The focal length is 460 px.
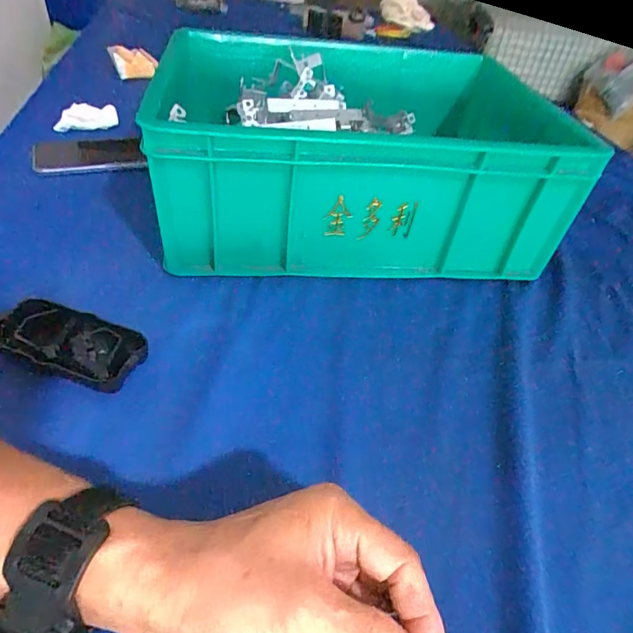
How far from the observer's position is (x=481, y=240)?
0.450m

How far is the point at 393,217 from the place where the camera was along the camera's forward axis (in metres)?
0.423

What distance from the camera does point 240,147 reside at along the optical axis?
1.156ft

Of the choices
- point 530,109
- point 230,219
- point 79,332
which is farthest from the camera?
point 530,109

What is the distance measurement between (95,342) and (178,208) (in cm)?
13.5

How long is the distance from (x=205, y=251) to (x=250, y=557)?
300 mm

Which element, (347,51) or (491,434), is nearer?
(491,434)

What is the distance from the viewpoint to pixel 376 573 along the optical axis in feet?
0.676

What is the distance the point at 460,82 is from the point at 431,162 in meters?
0.288

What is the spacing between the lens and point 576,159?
391 millimetres

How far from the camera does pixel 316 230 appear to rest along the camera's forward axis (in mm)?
427

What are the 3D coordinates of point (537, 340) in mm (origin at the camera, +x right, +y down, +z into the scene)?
(215, 23, 445)

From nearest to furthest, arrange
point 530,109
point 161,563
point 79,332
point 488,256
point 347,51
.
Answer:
point 161,563 < point 79,332 < point 488,256 < point 347,51 < point 530,109

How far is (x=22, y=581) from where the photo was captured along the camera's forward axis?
0.642ft

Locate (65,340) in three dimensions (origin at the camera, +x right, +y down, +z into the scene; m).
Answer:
(-0.190, 0.018, 0.346)

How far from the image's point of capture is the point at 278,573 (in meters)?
0.186

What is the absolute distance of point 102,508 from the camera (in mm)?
214

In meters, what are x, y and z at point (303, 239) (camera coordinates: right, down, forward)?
(-0.013, -0.072, 0.433)

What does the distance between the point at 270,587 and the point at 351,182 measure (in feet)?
1.009

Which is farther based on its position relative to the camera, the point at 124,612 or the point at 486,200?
the point at 486,200

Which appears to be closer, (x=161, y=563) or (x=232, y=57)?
(x=161, y=563)

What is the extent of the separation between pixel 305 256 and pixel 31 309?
0.768 ft

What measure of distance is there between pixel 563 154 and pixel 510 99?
0.268m
